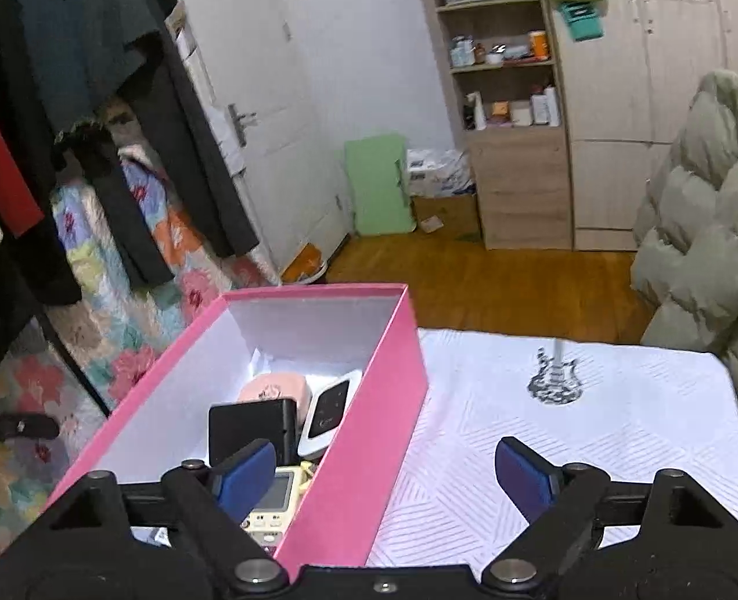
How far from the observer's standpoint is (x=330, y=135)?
2396mm

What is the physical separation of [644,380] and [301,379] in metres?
0.325

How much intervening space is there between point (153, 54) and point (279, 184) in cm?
120.6

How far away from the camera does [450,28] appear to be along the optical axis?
66.95 inches

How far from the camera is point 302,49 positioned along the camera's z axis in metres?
2.118

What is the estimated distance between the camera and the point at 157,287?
1053 mm

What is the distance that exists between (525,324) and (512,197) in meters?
0.681

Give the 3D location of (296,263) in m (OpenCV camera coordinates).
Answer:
(-0.291, -0.149, 1.727)

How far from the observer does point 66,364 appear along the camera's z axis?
2.531 feet

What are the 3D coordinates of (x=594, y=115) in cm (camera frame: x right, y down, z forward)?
(93.3, -80.7, 153.5)

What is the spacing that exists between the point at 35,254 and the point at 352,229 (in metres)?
2.156

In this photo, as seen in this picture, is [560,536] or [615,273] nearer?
[560,536]

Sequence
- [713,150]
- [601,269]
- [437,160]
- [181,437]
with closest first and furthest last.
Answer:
[181,437] < [713,150] < [601,269] < [437,160]

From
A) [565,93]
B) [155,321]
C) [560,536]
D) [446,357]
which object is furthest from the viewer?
[565,93]

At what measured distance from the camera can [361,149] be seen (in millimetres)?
2380

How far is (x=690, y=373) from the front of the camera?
0.321 metres

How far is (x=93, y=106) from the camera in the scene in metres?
0.762

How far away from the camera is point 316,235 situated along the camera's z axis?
231.2 cm

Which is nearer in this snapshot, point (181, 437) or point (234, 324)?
point (181, 437)

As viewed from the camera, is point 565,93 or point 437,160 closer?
point 565,93

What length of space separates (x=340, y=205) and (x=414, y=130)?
2.102 ft

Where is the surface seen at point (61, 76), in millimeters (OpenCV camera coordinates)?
(-659, -505, 668)

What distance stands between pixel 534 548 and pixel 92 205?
3.624 ft
